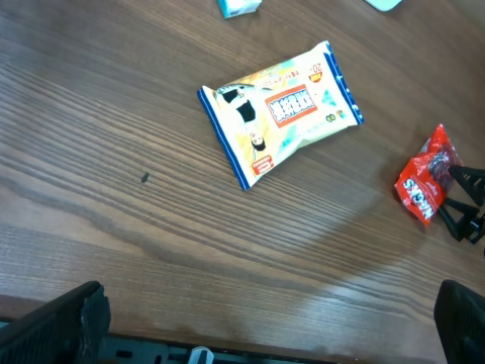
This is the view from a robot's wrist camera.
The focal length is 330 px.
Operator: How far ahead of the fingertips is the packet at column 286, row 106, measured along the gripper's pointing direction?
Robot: 14.4 in
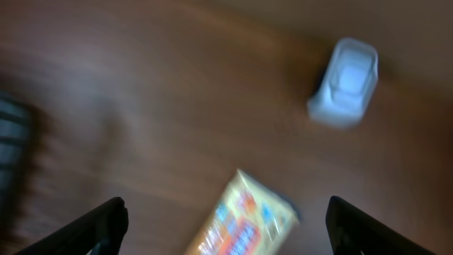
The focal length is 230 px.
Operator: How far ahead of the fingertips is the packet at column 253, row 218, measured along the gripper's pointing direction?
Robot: 8.7 in
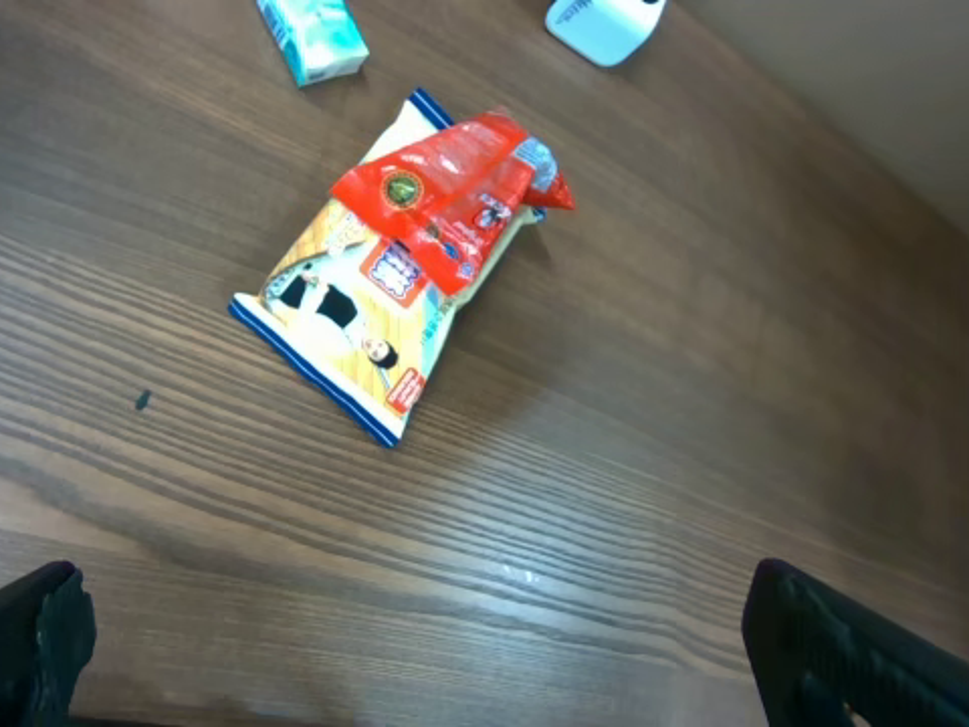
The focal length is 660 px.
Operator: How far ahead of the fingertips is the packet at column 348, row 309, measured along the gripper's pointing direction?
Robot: 12.3 in
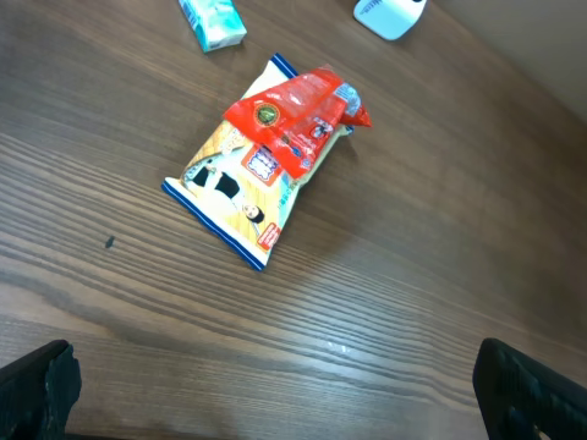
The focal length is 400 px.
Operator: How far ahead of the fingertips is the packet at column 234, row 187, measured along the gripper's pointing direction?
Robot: 12.3 in
